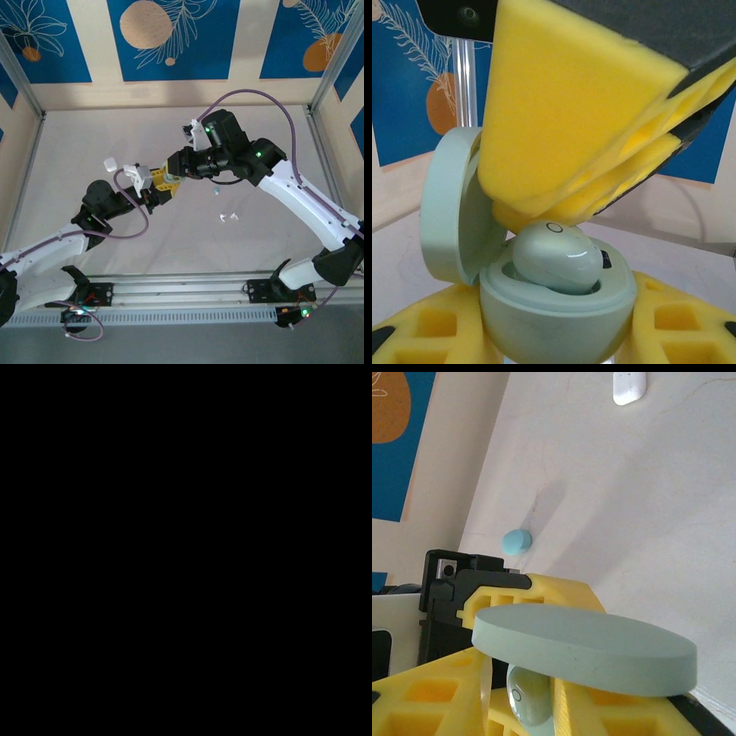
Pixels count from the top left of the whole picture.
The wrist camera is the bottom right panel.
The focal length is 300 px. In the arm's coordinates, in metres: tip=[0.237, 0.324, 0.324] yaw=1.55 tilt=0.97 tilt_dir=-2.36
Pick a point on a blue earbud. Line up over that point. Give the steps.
Blue earbud: at (516, 539)
Spot straight below the gripper: (735, 618)
Gap right in the picture ~ -0.306 m
Gap up in the picture ~ 0.121 m
Picture right, in the arm's axes = (cos(yaw), sin(yaw)) = (cos(1.55), sin(1.55)) = (0.021, 1.000)
Picture up, in the arm's axes = (-sin(yaw), cos(yaw)) = (-1.000, 0.021)
Move = gap right * picture right + gap up * picture up = -0.306 * (0.021, 1.000) + 0.121 * (-1.000, 0.021) = (-0.127, -0.303) m
New position = tip + move = (0.237, 0.324) + (-0.127, -0.303) = (0.110, 0.021) m
Length of the move = sqrt((-0.127)**2 + (-0.303)**2) = 0.329 m
Lined up before moving (within 0.02 m)? 0.329 >= 0.02, so no
